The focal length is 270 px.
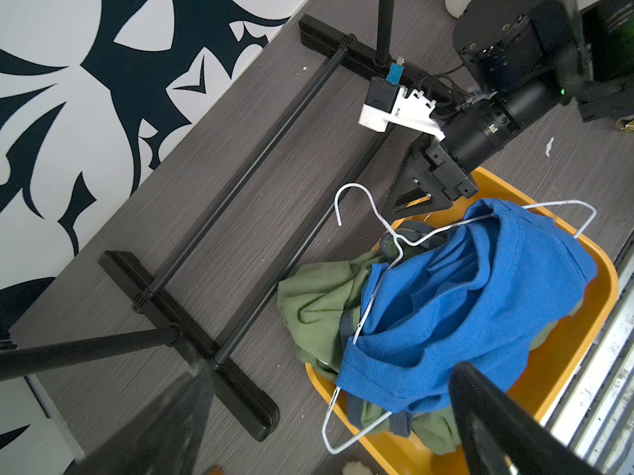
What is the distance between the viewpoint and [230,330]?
435mm

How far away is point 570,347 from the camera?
0.982 feet

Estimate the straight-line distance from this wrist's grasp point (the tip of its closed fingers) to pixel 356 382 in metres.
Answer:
0.193

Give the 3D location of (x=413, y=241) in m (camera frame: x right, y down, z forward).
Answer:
(0.116, 0.004, 0.315)

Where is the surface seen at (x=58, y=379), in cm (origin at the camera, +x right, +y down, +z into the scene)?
(-42.7, 22.0, 46.4)

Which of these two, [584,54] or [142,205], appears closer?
[584,54]

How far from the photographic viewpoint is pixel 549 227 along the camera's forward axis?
0.275m

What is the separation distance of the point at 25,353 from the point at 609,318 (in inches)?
26.04

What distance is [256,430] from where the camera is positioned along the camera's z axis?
36.1 centimetres

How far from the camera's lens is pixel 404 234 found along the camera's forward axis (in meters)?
0.323

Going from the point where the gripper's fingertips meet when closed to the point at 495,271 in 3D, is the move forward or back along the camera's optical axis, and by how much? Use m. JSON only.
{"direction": "forward", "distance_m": 0.156}

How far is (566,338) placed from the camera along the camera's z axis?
309 mm

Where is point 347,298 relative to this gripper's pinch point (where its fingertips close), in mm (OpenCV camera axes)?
(33, 20, 218)

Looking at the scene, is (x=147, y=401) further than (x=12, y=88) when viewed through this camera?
Yes

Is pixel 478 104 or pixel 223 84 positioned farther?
pixel 223 84

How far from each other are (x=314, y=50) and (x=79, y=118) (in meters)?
0.417

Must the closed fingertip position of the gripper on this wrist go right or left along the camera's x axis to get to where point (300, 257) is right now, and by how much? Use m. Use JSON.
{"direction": "left", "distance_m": 0.028}

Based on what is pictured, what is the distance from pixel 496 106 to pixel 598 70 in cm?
6.8

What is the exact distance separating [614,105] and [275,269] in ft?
1.360

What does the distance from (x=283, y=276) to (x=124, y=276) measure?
0.260m

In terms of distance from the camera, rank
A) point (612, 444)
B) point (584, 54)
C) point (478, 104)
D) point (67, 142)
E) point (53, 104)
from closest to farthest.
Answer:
1. point (584, 54)
2. point (478, 104)
3. point (612, 444)
4. point (53, 104)
5. point (67, 142)

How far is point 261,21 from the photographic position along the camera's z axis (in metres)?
0.534

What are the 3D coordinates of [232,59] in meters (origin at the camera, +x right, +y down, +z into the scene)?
(-0.170, -0.339, 0.536)

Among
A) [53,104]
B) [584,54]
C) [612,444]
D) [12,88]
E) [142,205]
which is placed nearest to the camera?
[584,54]

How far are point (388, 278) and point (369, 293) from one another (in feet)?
0.084

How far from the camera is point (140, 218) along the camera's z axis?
20.18 inches

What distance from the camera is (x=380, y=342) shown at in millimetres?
272
